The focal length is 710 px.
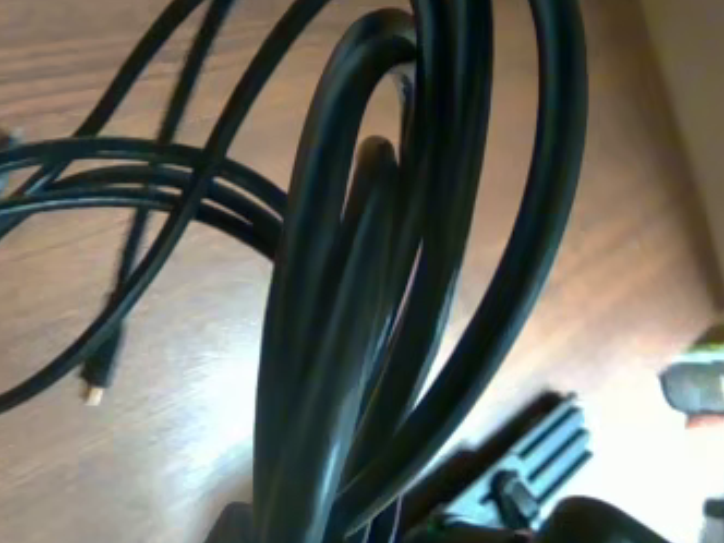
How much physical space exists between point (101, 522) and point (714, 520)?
109.42 inches

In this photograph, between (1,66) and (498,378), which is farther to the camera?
(498,378)

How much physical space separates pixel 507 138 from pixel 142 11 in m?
0.328

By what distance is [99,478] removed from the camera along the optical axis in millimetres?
353

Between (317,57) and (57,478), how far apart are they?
31.6 centimetres

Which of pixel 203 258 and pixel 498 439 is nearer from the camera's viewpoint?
pixel 203 258

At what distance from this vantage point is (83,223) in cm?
36.6

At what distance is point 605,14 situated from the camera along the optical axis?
0.751m

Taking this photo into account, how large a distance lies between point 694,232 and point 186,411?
0.634 metres

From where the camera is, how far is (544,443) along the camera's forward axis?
1.841 feet

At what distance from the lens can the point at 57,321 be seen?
0.350 meters

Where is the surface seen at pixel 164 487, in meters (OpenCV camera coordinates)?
(-0.109, 0.118, 0.376)

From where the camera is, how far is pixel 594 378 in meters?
0.650

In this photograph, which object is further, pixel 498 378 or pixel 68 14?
pixel 498 378

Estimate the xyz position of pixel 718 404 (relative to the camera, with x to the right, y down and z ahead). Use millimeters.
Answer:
(1121, 425, 2348)

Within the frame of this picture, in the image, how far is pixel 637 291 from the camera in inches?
28.29

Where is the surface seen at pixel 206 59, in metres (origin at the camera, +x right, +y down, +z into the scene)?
(-0.096, -0.128, 0.426)

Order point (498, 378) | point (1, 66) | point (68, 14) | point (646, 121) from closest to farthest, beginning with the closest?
point (1, 66) → point (68, 14) → point (498, 378) → point (646, 121)

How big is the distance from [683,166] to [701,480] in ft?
7.156

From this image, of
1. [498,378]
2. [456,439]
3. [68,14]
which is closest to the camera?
[68,14]

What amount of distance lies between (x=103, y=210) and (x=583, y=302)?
0.443m

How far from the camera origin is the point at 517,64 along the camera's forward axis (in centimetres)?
64.0

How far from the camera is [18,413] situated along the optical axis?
33.1 cm
